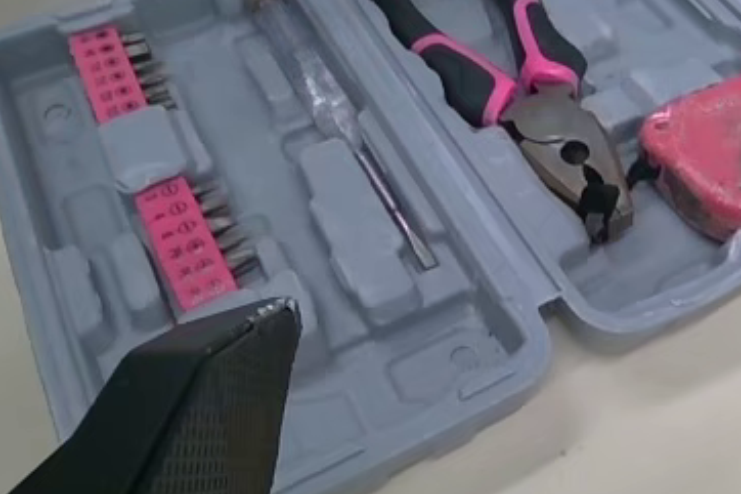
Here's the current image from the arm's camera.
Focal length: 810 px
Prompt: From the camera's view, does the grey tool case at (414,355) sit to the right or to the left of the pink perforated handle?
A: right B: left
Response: A: right

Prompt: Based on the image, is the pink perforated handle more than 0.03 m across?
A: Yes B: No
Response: B: No

